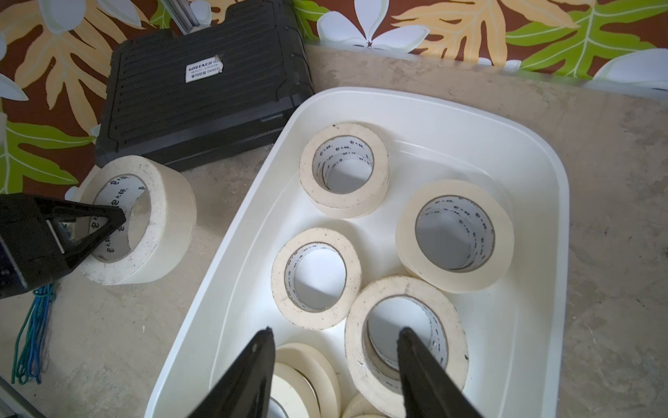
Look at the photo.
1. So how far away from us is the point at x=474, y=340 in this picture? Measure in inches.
11.0 inches
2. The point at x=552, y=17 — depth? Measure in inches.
13.7 inches
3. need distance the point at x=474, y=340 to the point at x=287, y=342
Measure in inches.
9.0 inches
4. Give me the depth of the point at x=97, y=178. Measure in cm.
23.9 centimeters
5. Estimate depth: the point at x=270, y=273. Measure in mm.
335 millimeters
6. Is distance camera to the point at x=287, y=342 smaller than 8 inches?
No
